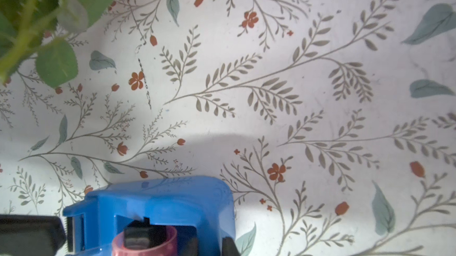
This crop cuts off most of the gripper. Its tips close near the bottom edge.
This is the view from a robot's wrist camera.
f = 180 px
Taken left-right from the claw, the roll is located 3.4 centimeters left.
